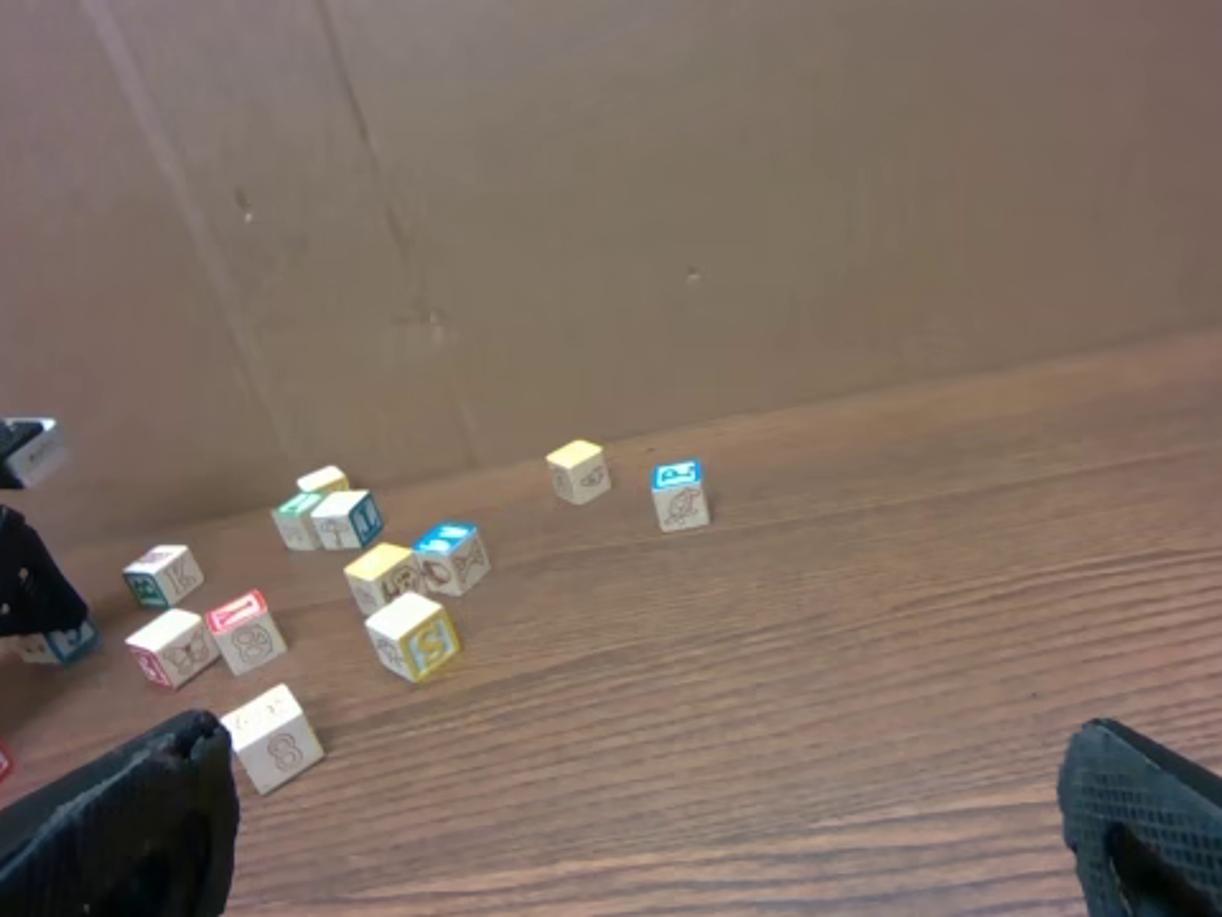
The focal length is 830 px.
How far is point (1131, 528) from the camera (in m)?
0.405
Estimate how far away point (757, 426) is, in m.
0.601
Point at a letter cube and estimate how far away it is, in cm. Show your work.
Location: (161, 576)
Endpoints: (135, 597), (190, 556)
Size in pixels = sqrt((190 - 135)**2 + (597 - 556)**2) = 69 px
True size ~ 4.2 cm
Depth = focal length * true size / size in pixels = 830 * 4.2 / 69 = 50.5 cm
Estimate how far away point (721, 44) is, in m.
0.516
